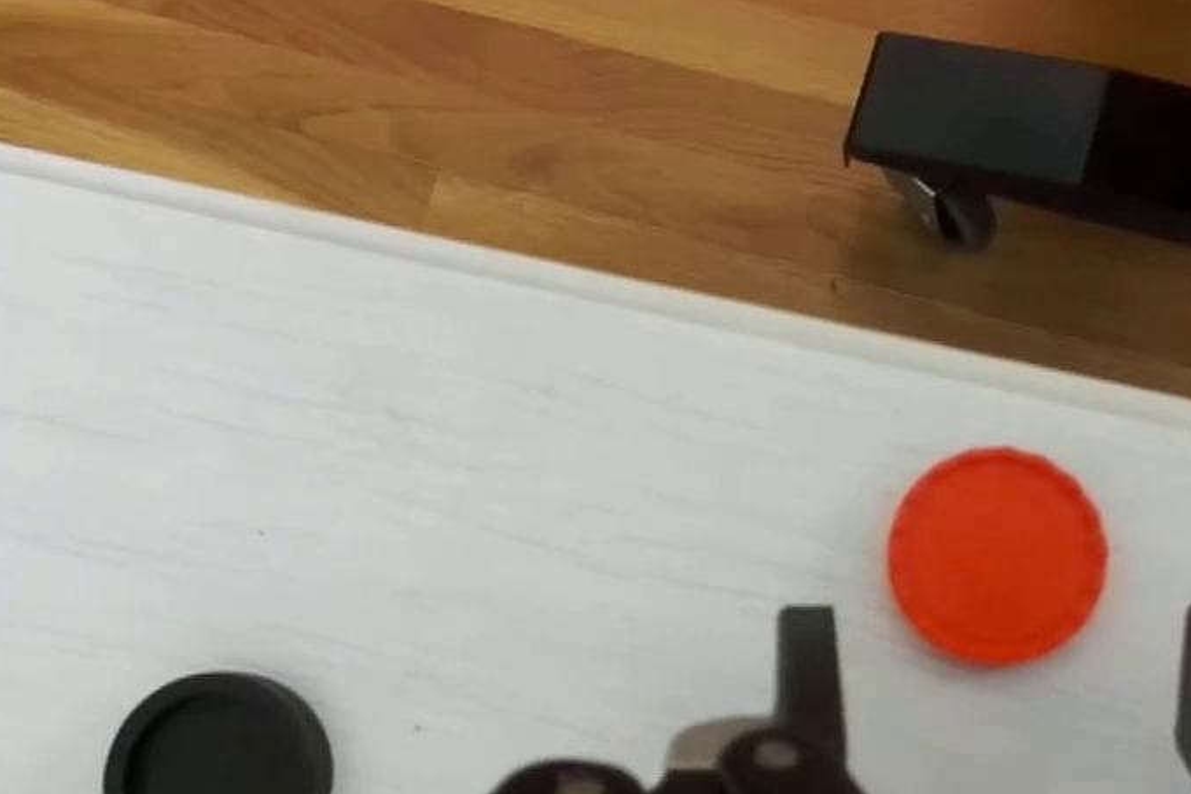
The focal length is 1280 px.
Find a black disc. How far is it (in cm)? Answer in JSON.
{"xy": [221, 780], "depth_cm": 18.6}
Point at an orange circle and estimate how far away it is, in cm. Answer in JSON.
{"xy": [997, 557], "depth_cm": 18.6}
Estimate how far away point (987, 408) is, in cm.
19.2
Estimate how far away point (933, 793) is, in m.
0.183
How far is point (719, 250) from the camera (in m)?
0.856
